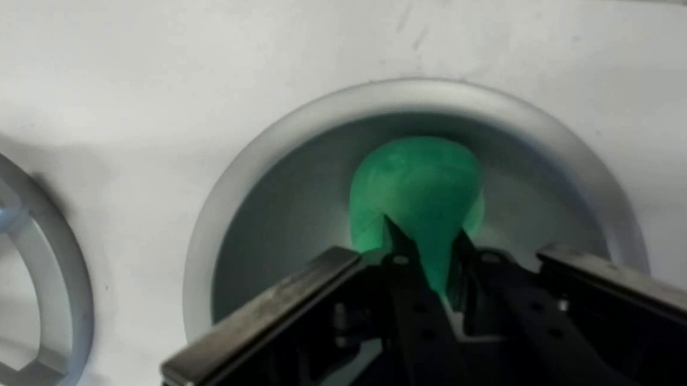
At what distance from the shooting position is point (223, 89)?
0.163 meters

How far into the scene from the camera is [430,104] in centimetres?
15.6

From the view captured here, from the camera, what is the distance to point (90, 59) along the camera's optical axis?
16.6cm

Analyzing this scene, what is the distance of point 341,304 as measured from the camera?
110 millimetres

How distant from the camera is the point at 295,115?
0.159m

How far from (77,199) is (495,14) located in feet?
0.565

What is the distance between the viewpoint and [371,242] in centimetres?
15.7

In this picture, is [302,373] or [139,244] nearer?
[302,373]

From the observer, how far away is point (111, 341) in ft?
0.600

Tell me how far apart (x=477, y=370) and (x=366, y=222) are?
8.0 centimetres

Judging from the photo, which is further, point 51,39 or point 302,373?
point 51,39

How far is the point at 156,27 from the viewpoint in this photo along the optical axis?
162 millimetres

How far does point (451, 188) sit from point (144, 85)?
0.394 ft

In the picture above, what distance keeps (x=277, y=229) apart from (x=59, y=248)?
0.081m

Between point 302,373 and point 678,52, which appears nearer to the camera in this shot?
point 302,373

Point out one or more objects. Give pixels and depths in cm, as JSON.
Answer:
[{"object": "green plush toy", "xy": [415, 180], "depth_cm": 14.9}, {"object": "round grey sink", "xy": [253, 144], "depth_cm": 16.1}]

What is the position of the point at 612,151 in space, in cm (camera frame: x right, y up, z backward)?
(9.7, 1.5, -15.6)

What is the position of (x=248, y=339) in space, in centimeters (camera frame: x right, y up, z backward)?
(-2.0, -3.1, -9.1)
